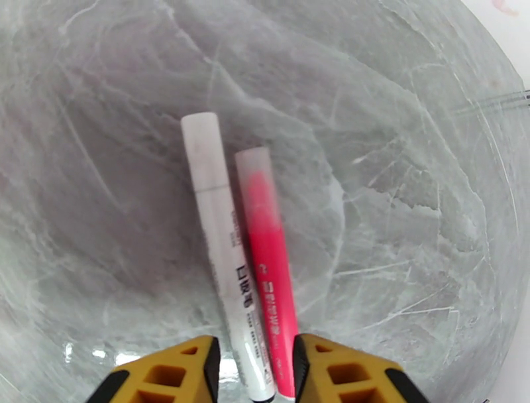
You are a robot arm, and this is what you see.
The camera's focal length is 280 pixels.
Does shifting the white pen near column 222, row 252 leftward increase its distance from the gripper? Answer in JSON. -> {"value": true}
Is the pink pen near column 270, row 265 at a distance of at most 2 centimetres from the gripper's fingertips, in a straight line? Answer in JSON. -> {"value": false}
